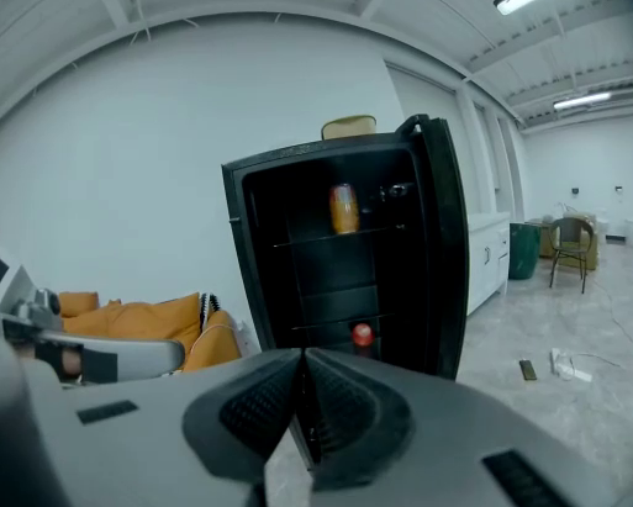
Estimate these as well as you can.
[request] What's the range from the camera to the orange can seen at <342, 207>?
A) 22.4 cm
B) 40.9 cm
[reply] B
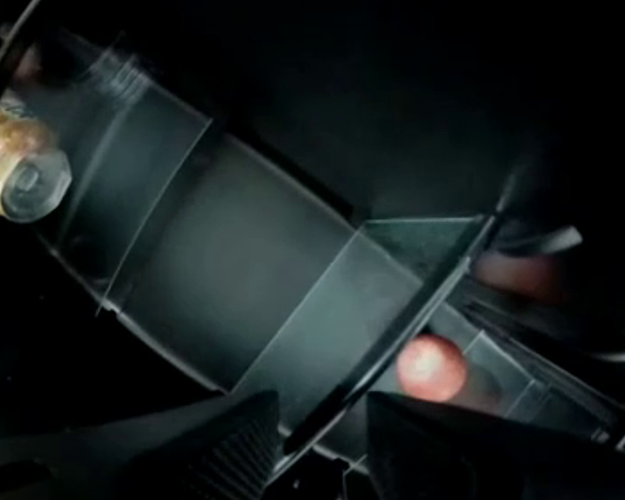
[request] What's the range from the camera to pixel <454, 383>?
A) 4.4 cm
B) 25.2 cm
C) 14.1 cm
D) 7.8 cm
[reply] B
